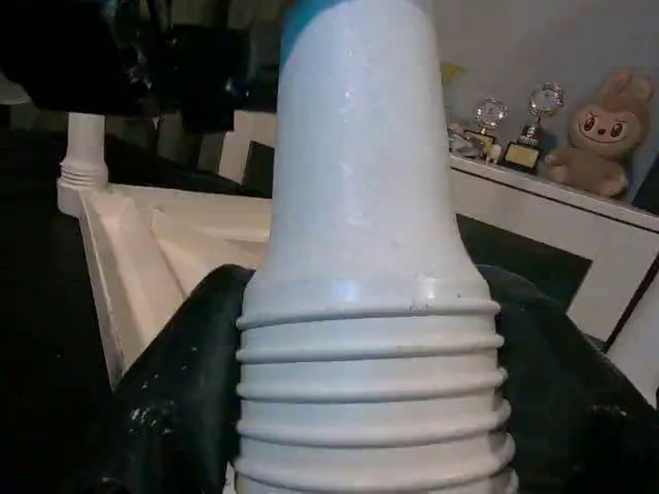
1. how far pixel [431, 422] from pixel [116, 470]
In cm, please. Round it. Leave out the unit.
5
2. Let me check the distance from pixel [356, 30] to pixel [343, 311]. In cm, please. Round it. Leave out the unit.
6
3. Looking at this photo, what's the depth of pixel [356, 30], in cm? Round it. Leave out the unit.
9
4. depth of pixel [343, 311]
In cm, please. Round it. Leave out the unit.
7
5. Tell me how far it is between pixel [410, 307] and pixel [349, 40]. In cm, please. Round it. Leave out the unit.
6
